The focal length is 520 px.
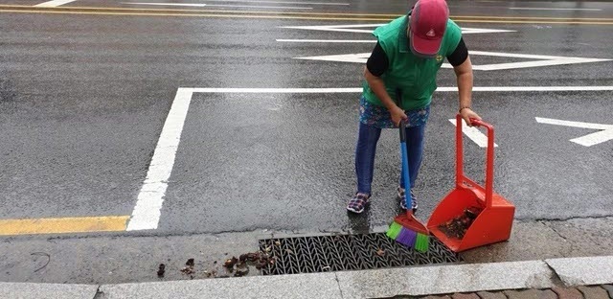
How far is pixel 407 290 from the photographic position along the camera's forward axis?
10.1 ft

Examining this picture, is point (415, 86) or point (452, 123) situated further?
point (452, 123)

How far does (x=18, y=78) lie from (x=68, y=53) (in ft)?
5.11

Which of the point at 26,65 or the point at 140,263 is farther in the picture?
the point at 26,65

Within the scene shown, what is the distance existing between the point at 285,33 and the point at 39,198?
7.68m

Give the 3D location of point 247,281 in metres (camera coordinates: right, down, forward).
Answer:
(-0.35, 0.78, 3.07)

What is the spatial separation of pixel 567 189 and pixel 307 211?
2334 millimetres

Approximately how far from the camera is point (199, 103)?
6.38 m

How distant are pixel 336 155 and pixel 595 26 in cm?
1173

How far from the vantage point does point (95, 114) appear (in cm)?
589

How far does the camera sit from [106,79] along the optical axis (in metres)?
7.20

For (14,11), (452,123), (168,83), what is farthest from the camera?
(14,11)

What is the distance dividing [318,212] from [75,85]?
4438 mm

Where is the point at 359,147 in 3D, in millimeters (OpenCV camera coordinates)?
(402, -18, 3902)

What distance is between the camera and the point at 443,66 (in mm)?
8469

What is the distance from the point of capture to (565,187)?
4562 millimetres

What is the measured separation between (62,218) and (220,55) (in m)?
5.46

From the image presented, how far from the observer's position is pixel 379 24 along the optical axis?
12.8m

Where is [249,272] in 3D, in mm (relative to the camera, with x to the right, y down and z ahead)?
(-360, 778, 3260)

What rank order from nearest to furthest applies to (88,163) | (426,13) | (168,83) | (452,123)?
(426,13) → (88,163) → (452,123) → (168,83)

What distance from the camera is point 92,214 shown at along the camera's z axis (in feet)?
12.7

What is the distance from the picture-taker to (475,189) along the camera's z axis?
11.8 feet
